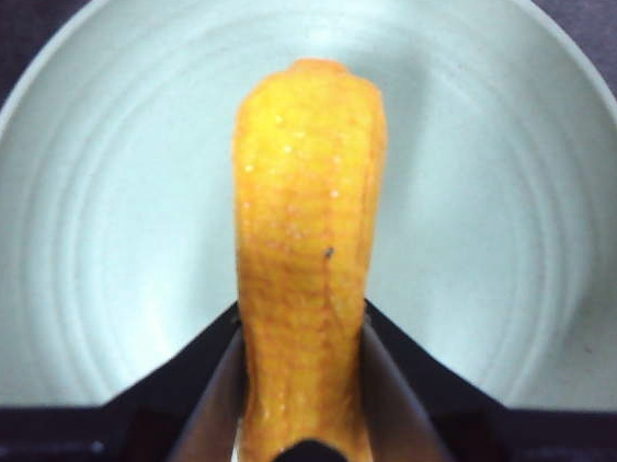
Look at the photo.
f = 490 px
**Need to know if the spot at (512, 9) is further from the camera than the corn at (307, 265).**
Yes

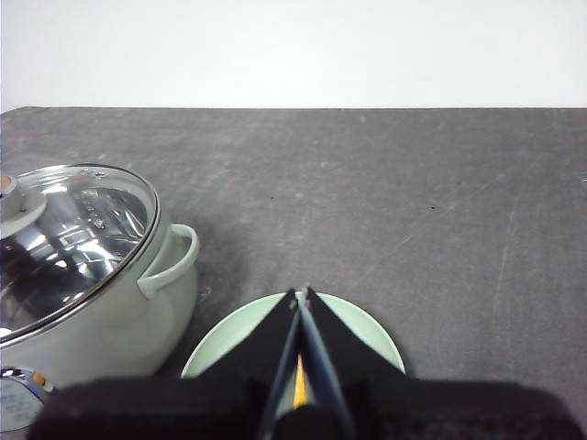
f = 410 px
**Need to know if the spot at (266, 355) is further from the camera than the steamer at (101, 302).**
No

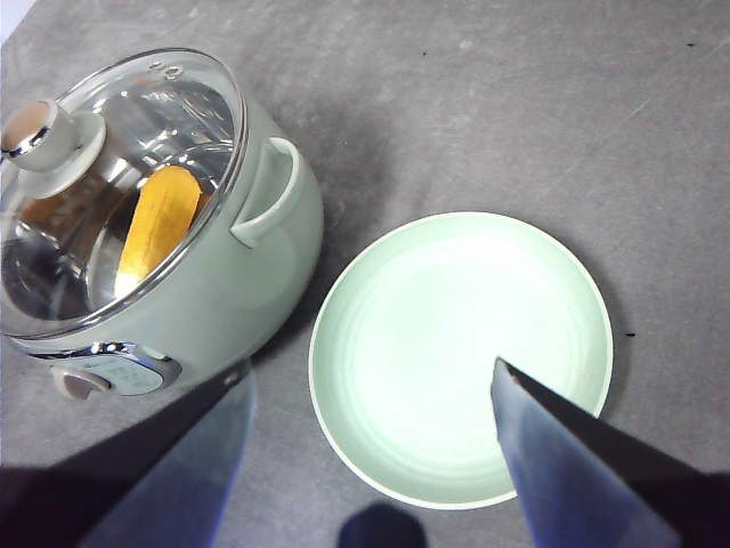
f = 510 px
**Need to know if the plate at (456, 355) is further from the camera than the spot at (32, 489).**
Yes

